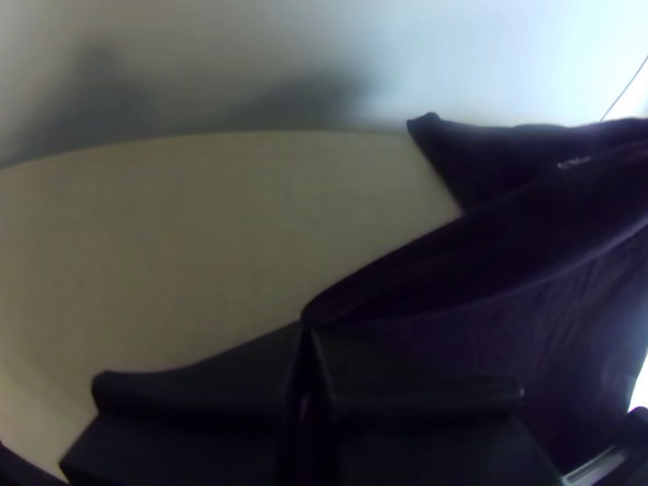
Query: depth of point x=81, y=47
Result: 20.9 cm
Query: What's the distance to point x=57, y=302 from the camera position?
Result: 15.1 cm
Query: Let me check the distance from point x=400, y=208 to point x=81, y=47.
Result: 39.0 cm
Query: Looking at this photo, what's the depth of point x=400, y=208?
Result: 28.8 cm
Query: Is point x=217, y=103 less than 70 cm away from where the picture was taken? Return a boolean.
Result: True
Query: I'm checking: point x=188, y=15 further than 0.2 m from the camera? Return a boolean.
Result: True
